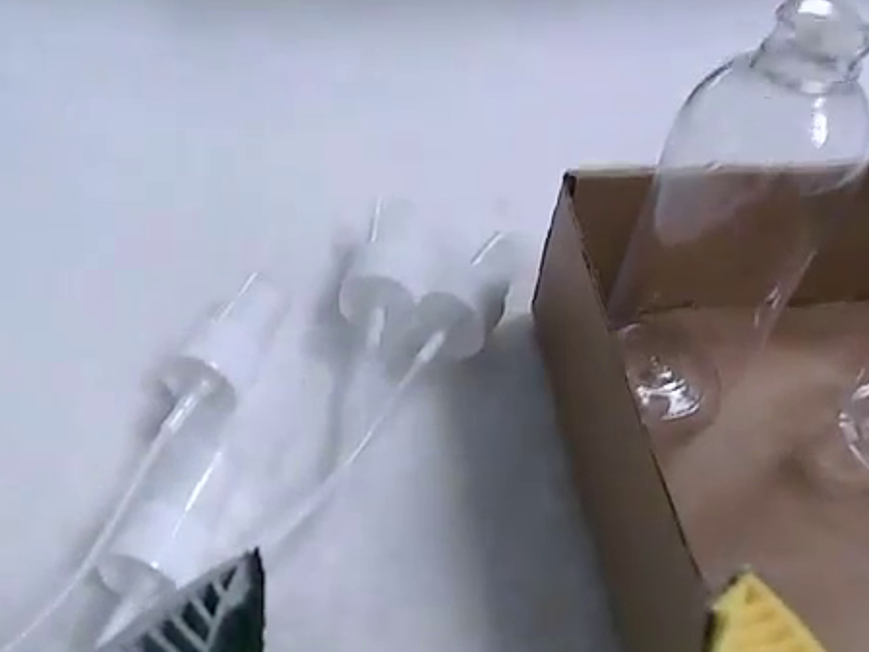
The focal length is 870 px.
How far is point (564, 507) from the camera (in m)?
0.23
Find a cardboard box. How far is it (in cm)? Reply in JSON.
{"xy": [660, 591], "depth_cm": 18.5}
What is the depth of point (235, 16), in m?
0.41
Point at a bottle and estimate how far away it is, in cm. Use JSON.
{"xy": [763, 161], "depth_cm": 18.9}
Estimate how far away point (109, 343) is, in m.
0.27
